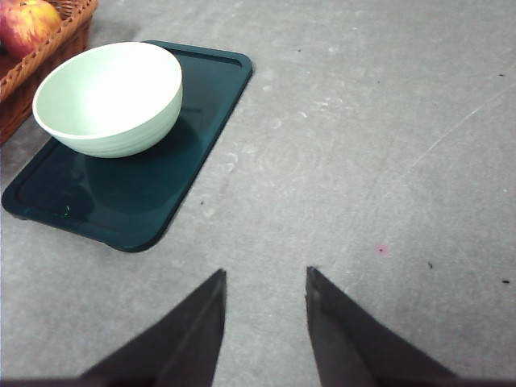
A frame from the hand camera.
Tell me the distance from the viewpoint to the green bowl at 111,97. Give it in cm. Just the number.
38.4
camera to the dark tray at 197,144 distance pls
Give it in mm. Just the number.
362
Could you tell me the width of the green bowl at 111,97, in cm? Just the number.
13.0
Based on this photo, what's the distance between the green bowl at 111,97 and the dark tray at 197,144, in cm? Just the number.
11.0
